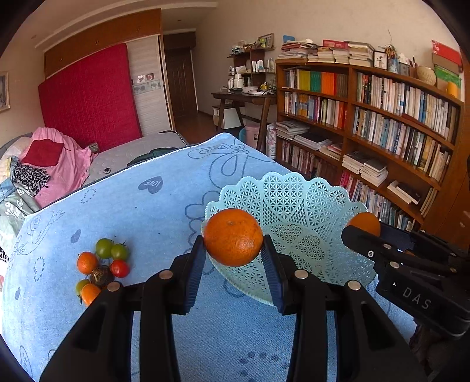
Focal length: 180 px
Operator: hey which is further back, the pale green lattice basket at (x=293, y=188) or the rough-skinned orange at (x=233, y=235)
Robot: the pale green lattice basket
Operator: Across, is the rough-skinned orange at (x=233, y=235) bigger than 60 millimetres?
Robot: no
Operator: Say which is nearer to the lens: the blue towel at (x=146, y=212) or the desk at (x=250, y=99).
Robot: the blue towel
